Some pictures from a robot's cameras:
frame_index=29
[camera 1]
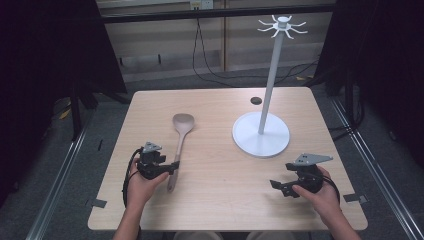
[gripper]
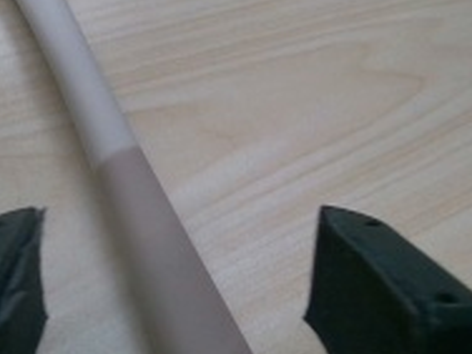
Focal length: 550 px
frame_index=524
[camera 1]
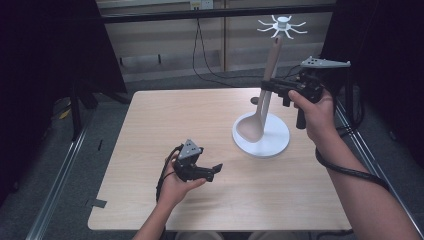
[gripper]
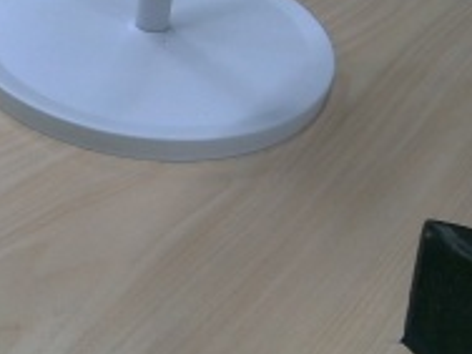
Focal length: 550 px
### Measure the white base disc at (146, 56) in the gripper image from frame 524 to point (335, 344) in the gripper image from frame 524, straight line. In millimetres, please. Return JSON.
{"answer_mm": 171}

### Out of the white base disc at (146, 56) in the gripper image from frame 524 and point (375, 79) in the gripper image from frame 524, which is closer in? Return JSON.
{"answer": "white base disc at (146, 56) in the gripper image from frame 524"}

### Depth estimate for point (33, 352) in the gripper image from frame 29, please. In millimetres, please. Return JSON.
{"answer_mm": 85}

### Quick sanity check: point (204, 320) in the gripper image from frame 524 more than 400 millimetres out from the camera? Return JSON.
{"answer": false}

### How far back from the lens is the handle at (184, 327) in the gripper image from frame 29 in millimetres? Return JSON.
{"answer_mm": 120}

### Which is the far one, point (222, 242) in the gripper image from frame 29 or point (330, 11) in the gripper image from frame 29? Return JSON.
{"answer": "point (330, 11) in the gripper image from frame 29"}

